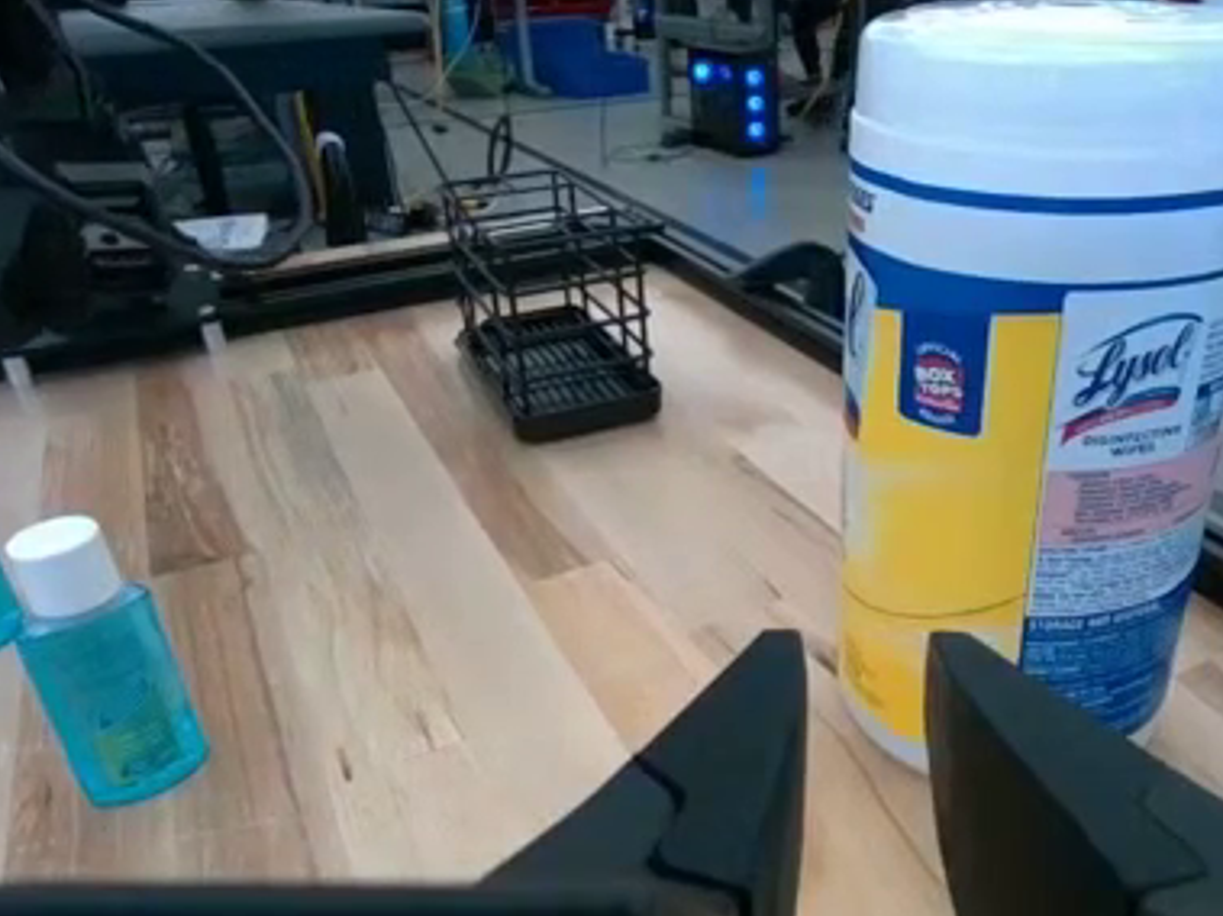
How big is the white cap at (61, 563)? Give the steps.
Physical span ≈ 2.7 cm
Opposite edges: (43, 523), (83, 612)
Apparent span = √((83 − 43)² + (612 − 523)²) = 98 px
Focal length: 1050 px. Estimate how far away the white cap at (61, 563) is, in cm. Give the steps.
Distance from the camera = focal length × physical span / apparent span = 1050 × 2.7 / 98 = 28.9 cm
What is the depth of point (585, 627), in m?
0.40
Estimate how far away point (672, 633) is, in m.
0.39
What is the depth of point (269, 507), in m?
0.48
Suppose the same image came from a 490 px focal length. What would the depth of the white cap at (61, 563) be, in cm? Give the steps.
Distance from the camera = focal length × physical span / apparent span = 490 × 2.7 / 98 = 13.5 cm
